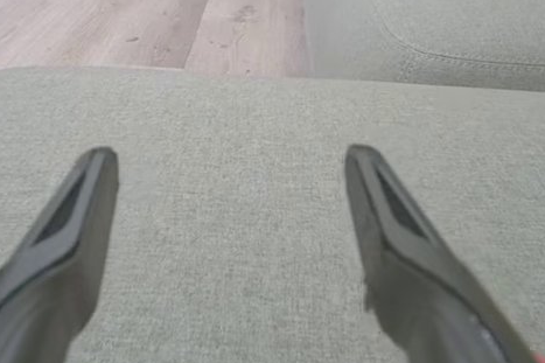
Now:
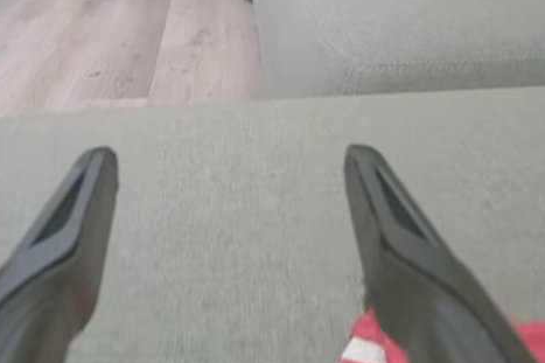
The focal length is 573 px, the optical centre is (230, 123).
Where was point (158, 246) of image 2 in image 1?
[197, 220]
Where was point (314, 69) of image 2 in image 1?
[368, 54]
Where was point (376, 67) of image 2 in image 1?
[438, 58]
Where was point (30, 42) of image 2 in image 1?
[72, 1]
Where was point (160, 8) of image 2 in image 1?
out of view
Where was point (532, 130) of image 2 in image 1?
out of view
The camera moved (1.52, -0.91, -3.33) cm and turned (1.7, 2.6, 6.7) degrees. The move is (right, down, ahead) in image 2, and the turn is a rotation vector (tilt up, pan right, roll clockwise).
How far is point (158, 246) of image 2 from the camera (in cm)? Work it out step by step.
Match in image 1: (197, 220)
Lens distortion: small
Corrected for the turn = (197, 220) rotated by (-1.7, -2.6, -6.7) degrees = (183, 243)
Parallax in x = 183 − 158 = 25 px
Pixels from centre = 183 − 230 = -47 px
Depth = (focal length × move right − pixels from centre × move ahead) / parallax = (573 × 1.52 − (-47) × (-3.33)) / 25 = (870.96 − 156.51) / 25 = 714.45 / 25 = 28.6 cm
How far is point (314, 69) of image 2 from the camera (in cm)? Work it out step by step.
Match in image 1: (368, 54)
Lens distortion: small
Corrected for the turn = (368, 54) rotated by (-1.7, -2.6, -6.7) degrees = (333, 58)
Parallax in x = 333 − 314 = 19 px
Pixels from centre = 333 − 230 = 103 px
Depth = (focal length × move right − pixels from centre × move ahead) / parallax = (573 × 1.52 − 103 × (-3.33)) / 19 = (870.96 − (-342.99)) / 19 = 1213.95 / 19 = 63.9 cm
